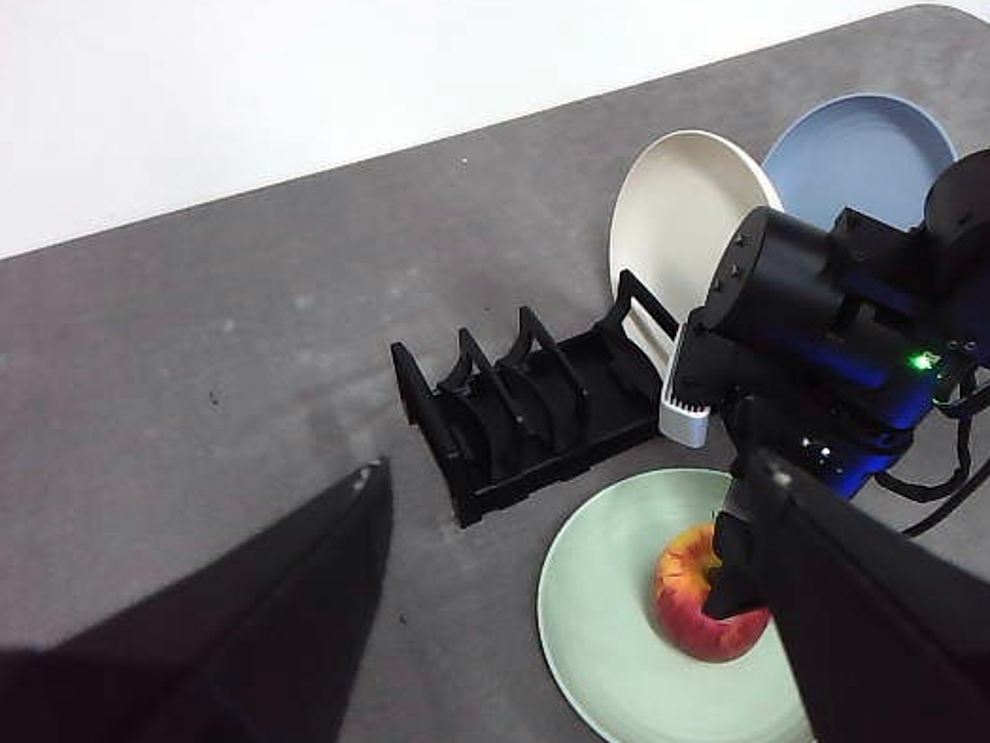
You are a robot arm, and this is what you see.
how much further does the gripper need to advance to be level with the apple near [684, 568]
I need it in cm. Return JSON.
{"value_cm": 30}

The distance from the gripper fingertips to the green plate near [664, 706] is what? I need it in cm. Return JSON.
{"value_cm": 43}

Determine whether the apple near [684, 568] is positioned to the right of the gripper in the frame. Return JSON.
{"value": true}

